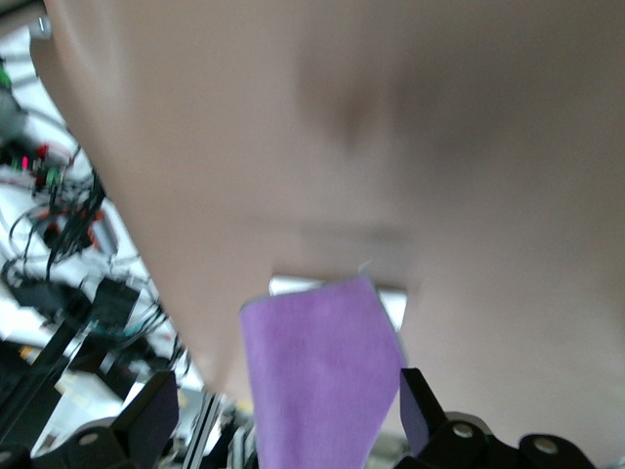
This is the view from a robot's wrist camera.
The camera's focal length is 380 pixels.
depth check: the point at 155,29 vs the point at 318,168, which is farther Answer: The point at 318,168
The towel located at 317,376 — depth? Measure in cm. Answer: About 20.1 centimetres
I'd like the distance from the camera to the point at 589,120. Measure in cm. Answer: About 36.6 centimetres
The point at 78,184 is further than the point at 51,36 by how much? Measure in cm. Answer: About 18.2 centimetres
